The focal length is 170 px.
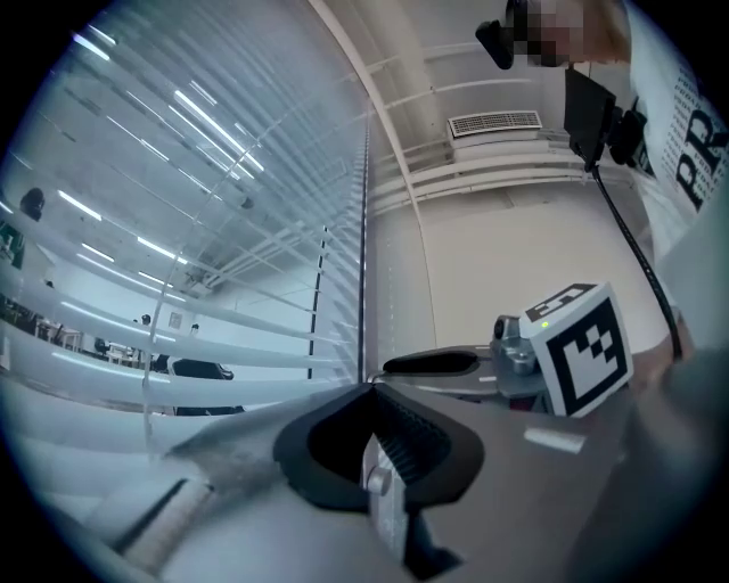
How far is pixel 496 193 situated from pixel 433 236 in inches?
41.91

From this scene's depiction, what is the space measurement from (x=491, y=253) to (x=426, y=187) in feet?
2.935

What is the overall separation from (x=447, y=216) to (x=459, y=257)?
582mm

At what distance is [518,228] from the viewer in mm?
1366

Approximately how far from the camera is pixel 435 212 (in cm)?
182.4

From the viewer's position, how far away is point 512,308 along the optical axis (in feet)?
3.784

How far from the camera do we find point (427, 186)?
4.851ft

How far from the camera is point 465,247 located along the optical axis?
1516 millimetres

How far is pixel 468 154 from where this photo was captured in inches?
47.56

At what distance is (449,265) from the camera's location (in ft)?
4.929

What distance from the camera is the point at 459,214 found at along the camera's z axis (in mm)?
1695

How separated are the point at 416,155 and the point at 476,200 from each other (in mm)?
879

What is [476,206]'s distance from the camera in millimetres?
1653

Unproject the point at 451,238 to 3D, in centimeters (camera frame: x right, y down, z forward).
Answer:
(85.6, -56.1, 161.1)

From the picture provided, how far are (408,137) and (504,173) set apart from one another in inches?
43.89

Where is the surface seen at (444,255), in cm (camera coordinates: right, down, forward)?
(74.4, -36.5, 156.0)

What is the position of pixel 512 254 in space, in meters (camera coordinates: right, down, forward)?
(1.346, -0.363, 1.308)
